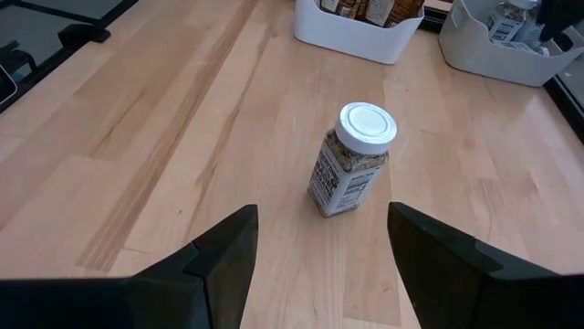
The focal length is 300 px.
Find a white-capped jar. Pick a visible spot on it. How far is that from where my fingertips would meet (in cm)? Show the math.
Where the fingertips would meet: at (321, 216), depth: about 10.9 cm
White-capped jar: at (353, 155), depth: about 22.4 cm
Ahead = object depth - fingertip depth = 22.4 - 10.9 = 11.5 cm
Right of the fingertips: about 3.6 cm
Down from the fingertips: about -2.6 cm
Total distance = sqrt(ahead^2 + right^2 + down^2) = sqrt(11.5^2 + 3.6^2 + (-2.6)^2) = 12.3 cm
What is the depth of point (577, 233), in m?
0.32
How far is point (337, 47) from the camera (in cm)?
47.5
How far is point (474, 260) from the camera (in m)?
0.07
